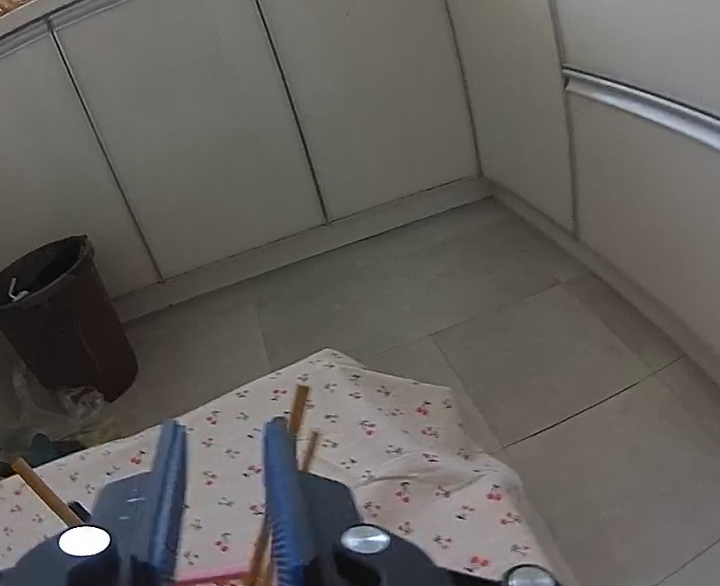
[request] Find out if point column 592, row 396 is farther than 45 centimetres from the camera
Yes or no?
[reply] yes
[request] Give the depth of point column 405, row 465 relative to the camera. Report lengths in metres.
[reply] 0.440 metres
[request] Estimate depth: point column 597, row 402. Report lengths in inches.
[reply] 30.9 inches
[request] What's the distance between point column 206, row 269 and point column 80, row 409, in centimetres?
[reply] 46.5 centimetres
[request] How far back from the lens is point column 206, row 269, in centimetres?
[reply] 123.6 centimetres
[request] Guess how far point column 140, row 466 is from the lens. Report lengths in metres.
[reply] 0.487 metres
